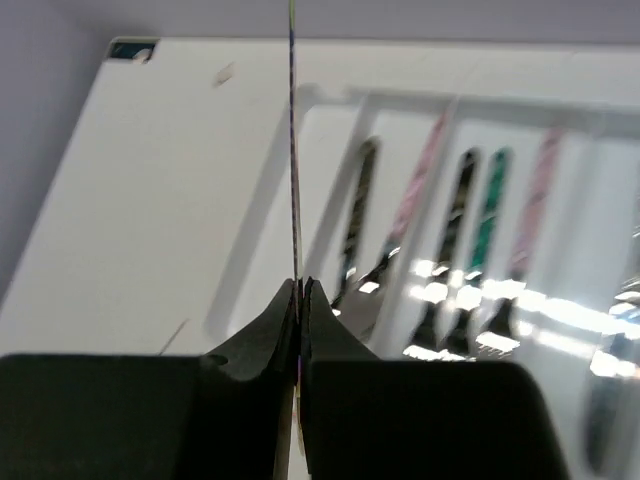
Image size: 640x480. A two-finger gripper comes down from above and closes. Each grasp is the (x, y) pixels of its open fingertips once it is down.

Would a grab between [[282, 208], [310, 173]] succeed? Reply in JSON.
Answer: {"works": false, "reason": "slips"}

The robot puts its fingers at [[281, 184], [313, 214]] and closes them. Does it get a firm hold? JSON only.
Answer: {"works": false, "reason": "slips"}

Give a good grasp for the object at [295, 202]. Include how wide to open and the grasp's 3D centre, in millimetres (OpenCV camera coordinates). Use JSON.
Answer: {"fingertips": [[277, 216], [320, 194]], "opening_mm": 50, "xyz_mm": [-22, -40, 390]}

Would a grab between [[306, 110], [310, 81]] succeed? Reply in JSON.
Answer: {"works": true}

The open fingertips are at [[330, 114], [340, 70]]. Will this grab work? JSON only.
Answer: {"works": false, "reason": "slips"}

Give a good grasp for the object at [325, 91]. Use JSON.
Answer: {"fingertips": [[317, 106], [319, 81]]}

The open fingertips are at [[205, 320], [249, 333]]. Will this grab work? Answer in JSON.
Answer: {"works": false, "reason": "off_balance"}

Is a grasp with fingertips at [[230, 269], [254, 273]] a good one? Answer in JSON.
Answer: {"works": true}

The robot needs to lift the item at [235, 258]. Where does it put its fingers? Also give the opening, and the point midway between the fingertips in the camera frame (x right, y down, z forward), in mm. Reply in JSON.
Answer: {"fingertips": [[212, 291], [256, 299]], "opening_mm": 57, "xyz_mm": [-87, 49, 392]}

